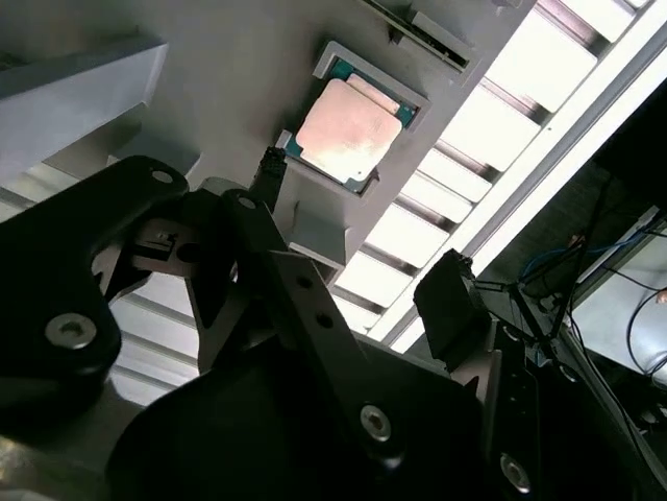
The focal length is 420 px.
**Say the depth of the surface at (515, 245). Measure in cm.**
Maybe 126.0 cm.

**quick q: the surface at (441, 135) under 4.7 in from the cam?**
no

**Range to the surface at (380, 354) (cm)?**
It's 8.7 cm away.

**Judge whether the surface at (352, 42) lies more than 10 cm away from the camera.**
yes

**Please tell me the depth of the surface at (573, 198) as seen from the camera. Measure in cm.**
Roughly 116.9 cm from the viewpoint.

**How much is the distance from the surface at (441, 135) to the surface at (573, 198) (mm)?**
1141 mm or so.

